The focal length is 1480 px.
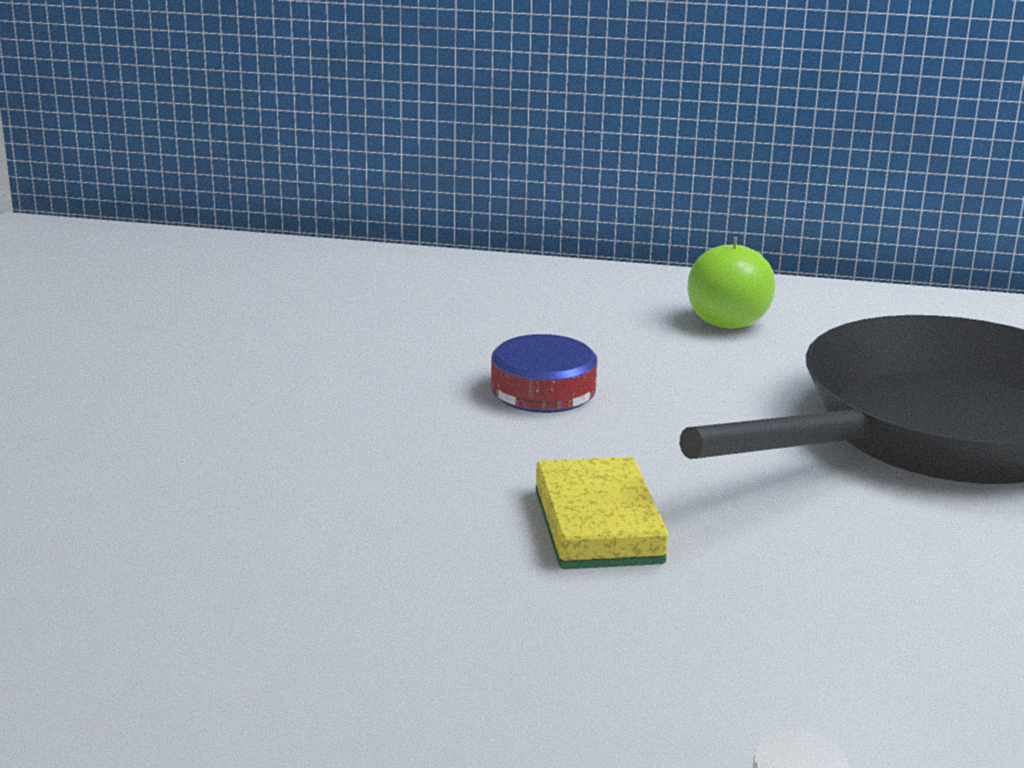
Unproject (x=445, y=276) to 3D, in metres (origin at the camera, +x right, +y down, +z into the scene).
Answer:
(-0.064, -0.104, 1.433)

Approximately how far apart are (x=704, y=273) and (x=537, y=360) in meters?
0.213

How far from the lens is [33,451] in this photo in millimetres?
1083

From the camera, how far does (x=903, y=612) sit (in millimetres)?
915

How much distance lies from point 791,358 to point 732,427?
0.986ft

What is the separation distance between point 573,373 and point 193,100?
0.606 meters

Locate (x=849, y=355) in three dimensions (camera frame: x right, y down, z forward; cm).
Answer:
(27.8, -2.3, 121.8)

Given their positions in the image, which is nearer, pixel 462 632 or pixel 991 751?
pixel 991 751

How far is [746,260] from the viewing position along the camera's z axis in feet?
4.244

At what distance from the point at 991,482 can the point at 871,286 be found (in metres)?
0.401

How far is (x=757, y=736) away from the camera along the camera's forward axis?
801 millimetres

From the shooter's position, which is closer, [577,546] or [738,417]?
[577,546]

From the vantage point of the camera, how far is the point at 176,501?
1020mm

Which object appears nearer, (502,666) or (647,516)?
(502,666)

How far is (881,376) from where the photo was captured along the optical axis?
4.036 ft

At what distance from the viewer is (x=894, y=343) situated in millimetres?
1239

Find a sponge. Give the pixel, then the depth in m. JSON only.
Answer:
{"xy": [600, 513], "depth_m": 0.970}

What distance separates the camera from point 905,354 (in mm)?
1240
